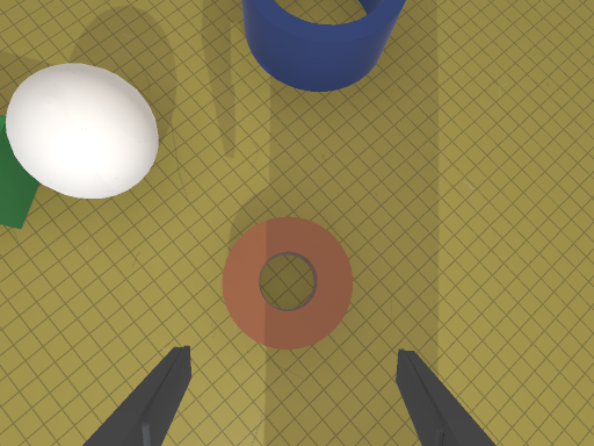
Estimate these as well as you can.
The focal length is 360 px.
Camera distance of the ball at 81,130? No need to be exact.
Roughly 155 mm
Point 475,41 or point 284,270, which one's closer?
Point 284,270
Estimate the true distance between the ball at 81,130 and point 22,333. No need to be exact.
Roughly 124 mm
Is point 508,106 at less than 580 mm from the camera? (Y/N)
Y
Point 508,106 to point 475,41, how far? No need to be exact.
Roughly 53 mm
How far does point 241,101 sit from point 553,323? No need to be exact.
Roughly 239 mm
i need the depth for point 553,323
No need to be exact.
Roughly 217 mm
